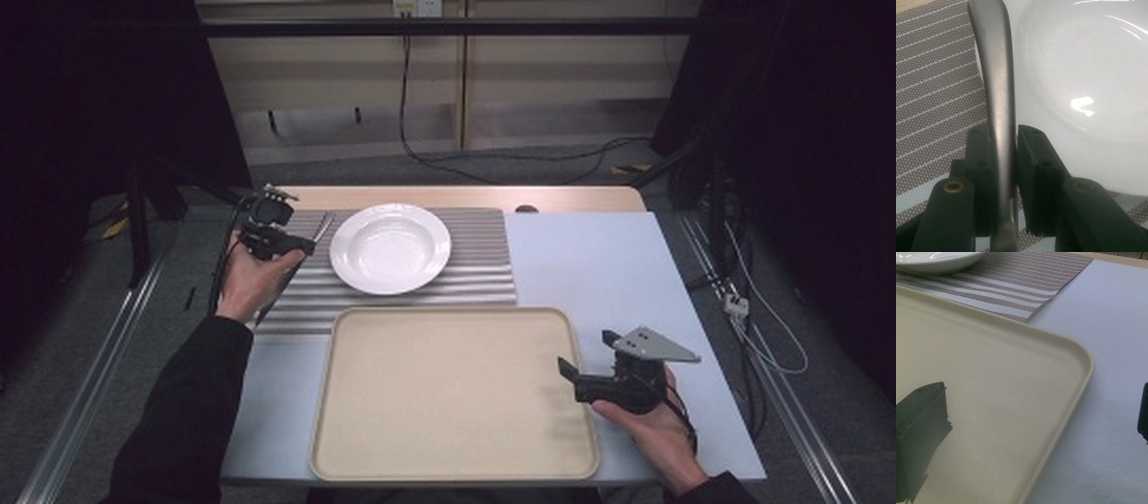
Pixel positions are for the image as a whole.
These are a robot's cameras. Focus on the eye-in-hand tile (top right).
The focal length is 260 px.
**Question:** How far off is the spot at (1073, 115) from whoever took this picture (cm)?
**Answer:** ~20.3 cm

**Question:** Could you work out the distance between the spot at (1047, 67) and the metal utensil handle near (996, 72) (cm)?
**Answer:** ~12.5 cm

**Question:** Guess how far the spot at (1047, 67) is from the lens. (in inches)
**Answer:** ~8.5 in

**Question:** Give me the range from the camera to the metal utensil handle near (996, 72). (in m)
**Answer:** ~0.096 m

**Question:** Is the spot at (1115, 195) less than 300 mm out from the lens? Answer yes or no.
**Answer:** yes

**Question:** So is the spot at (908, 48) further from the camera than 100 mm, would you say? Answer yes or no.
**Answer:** yes

